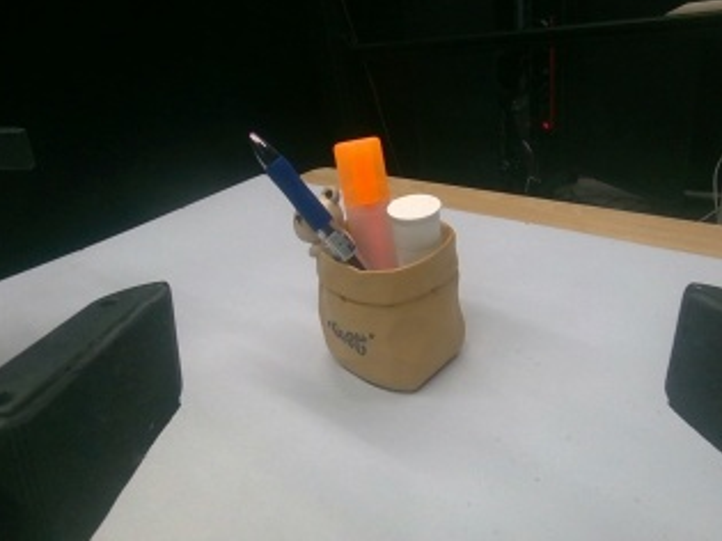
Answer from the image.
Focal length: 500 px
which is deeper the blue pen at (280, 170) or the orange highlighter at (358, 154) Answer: The orange highlighter is more distant.
